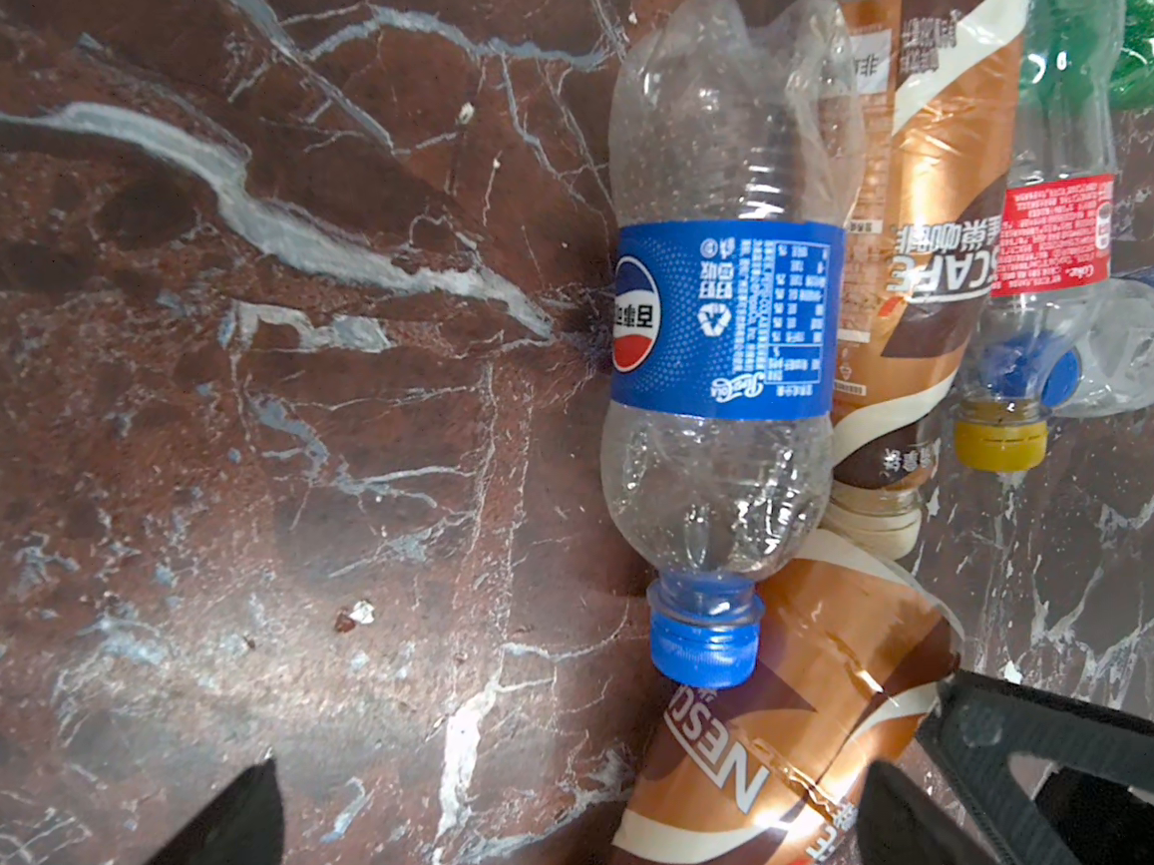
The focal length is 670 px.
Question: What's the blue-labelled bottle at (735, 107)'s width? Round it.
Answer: 2 in

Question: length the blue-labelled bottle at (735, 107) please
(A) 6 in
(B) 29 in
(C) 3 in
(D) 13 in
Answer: (A) 6 in

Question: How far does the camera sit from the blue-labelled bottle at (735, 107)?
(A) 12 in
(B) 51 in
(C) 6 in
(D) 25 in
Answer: (C) 6 in

